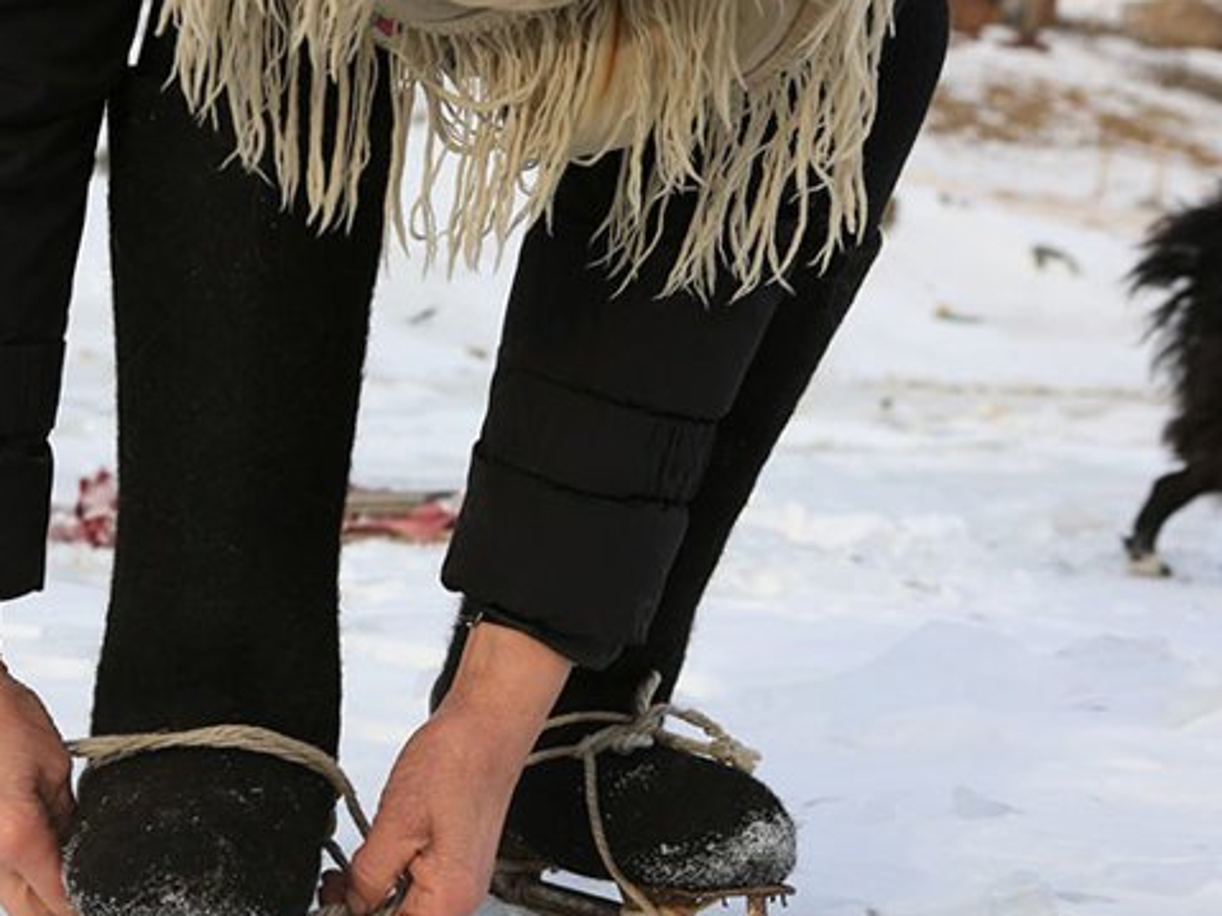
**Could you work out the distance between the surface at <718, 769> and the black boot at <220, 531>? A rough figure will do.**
1 foot.

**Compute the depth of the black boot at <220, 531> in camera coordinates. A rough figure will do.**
5 feet.

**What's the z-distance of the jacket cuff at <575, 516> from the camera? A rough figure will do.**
5 feet.

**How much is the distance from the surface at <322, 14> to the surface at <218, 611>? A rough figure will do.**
1 foot.

